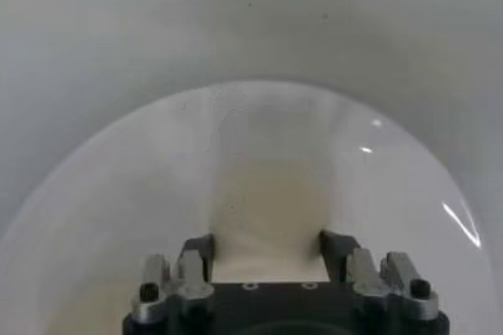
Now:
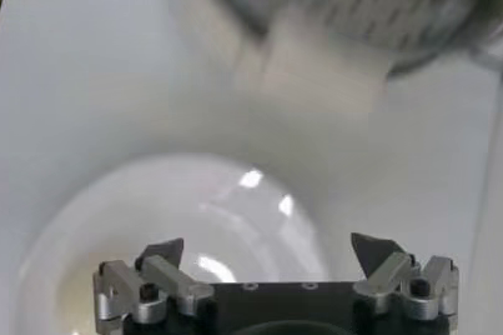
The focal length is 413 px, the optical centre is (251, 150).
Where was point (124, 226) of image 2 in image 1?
[137, 226]
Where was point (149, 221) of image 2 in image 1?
[178, 211]
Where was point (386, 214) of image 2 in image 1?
out of view
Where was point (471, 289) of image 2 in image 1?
out of view
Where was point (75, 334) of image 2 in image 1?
out of view
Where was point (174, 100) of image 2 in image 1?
[183, 1]
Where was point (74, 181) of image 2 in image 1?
[38, 164]
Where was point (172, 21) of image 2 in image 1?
out of view
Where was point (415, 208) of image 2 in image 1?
out of view
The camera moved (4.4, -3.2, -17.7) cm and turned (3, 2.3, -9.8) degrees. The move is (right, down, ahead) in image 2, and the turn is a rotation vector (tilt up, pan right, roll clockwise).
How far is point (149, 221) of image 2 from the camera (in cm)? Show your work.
In image 1: (178, 211)
Lens distortion: small
Corrected for the turn = (178, 211) rotated by (-3, -2.3, 9.8) degrees = (149, 219)
Parallax in y = 219 - 221 = -2 px, too small to triangulate
Depth by eye ≈ 41.2 cm
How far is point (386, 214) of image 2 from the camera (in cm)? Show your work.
In image 1: out of view, so can't triangulate
Depth by eye ≈ 49.7 cm
